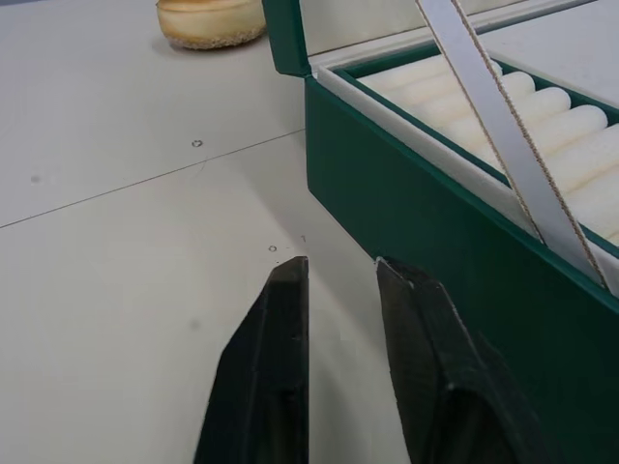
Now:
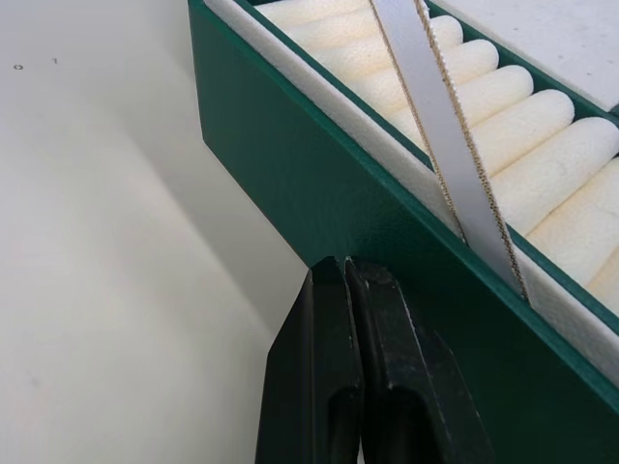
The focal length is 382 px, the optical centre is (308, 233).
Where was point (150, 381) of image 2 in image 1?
hidden
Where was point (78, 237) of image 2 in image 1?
[229, 239]
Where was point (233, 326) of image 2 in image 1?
[337, 305]
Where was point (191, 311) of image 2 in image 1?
hidden
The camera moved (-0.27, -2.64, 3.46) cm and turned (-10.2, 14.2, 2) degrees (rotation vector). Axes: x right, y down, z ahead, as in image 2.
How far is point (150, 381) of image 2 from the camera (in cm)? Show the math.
Same point in image 1: hidden, so can't triangulate
Estimated depth ≈ 10.3 cm
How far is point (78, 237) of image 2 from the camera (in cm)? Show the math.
Same point in image 1: (229, 239)
Lens distortion: small
Without the rotation = (229, 239) rotated by (10.2, -14.2, -2) degrees = (120, 172)
Shift in y = 172 - 237 = -65 px
Pixels from centre = 172 - 233 = -61 px
Depth = (focal length * move down - pixels from centre * move ahead) / shift = (382 * (-2.64) - (-61) * 3.46) / (-65) = (-1008.48 - (-211.06)) / (-65) = -797.42 / (-65) = 12.3 cm
